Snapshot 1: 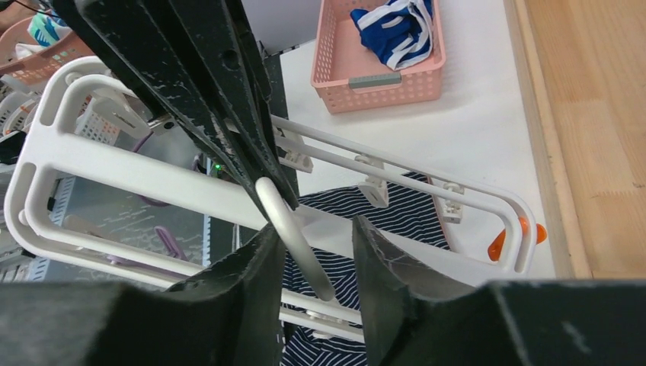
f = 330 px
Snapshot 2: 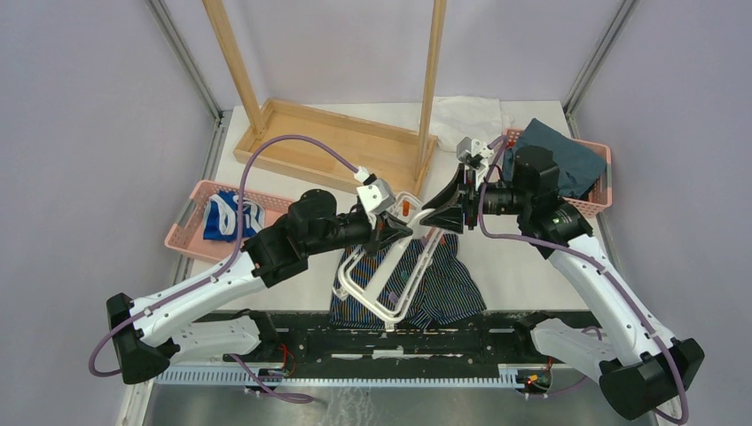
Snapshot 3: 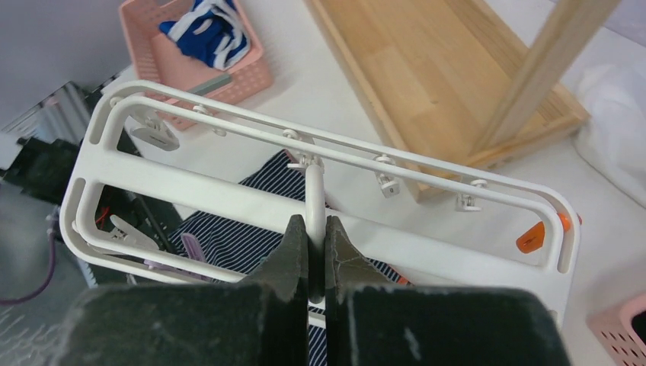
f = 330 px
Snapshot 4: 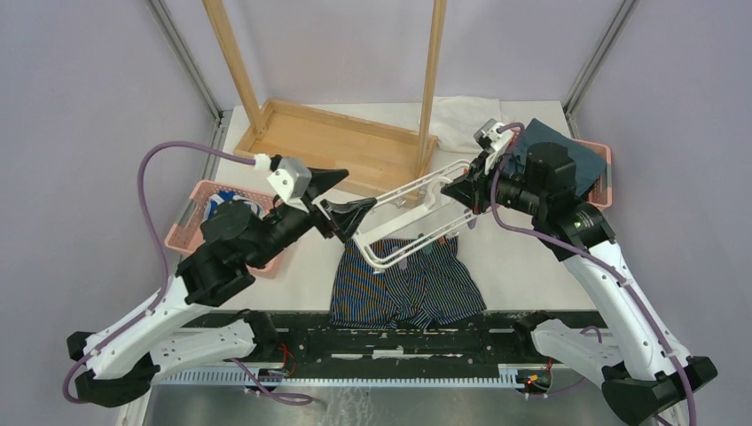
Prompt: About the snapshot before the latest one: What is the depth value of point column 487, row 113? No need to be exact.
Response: 491 mm

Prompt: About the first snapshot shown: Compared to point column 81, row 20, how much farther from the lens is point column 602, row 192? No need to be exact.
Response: 271 mm

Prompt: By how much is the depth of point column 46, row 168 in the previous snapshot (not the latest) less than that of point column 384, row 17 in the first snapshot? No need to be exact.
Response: 135 mm

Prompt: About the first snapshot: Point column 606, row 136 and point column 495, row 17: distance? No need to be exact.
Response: 303 mm

